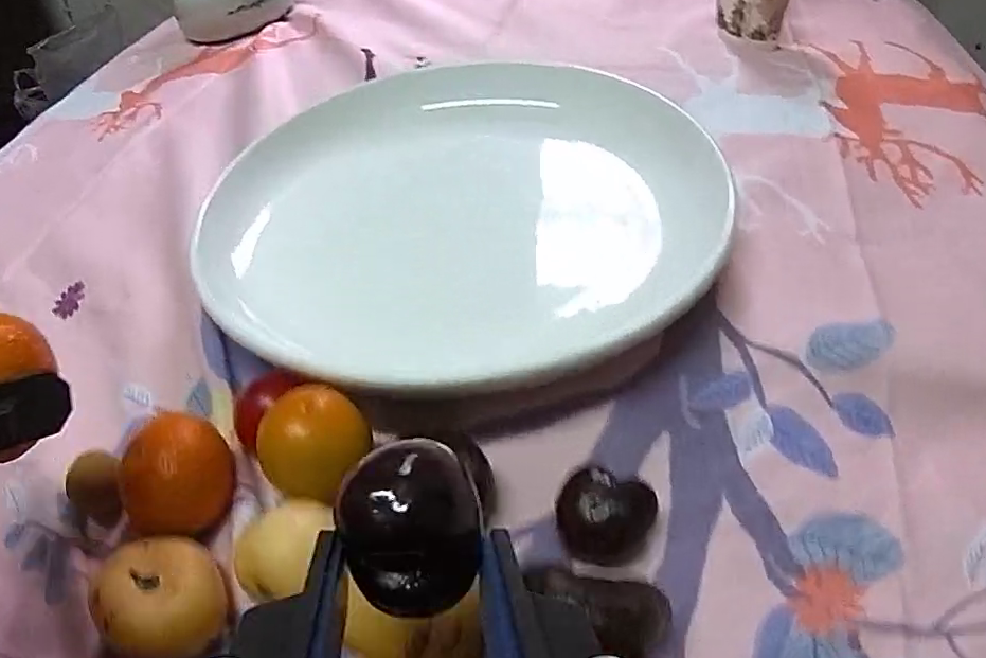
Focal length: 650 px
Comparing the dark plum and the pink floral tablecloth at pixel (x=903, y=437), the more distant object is the pink floral tablecloth.
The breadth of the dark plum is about 2.6 cm.
